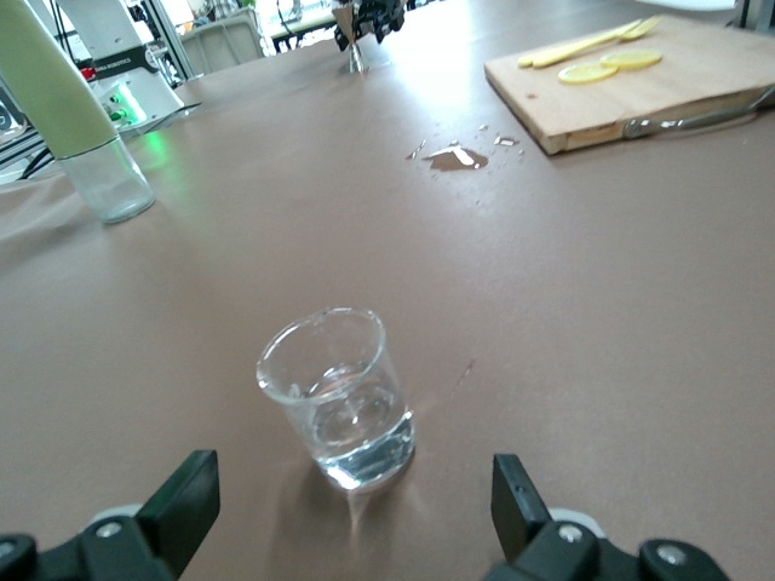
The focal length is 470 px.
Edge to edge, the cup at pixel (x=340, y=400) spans 4.2 centimetres.
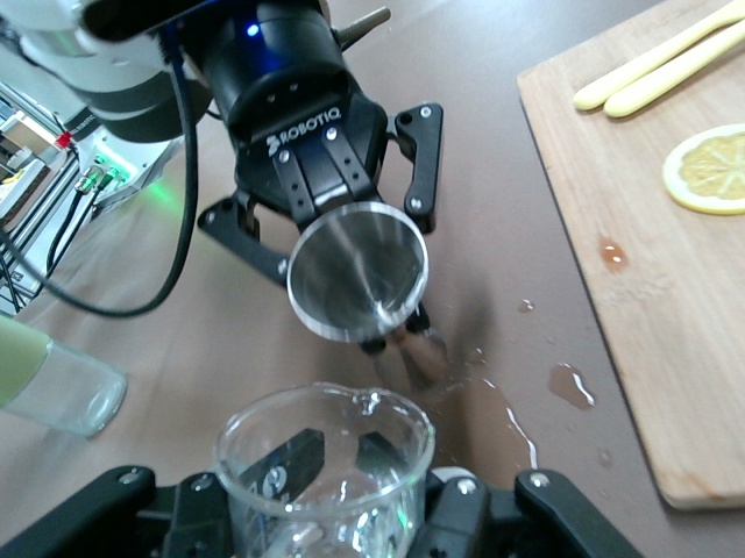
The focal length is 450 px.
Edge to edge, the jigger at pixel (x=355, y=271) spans 5.5 centimetres.
